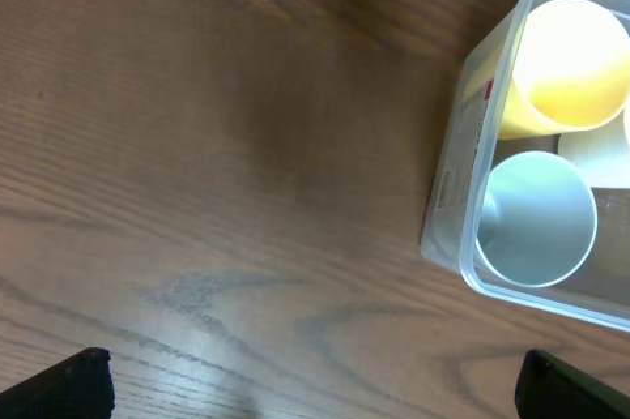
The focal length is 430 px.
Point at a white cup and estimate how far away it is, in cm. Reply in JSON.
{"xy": [536, 234], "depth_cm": 27.7}
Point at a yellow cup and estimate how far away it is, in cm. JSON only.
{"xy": [574, 72], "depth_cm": 26.5}
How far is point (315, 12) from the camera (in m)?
0.311
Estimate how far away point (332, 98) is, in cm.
31.3
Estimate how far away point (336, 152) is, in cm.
31.3
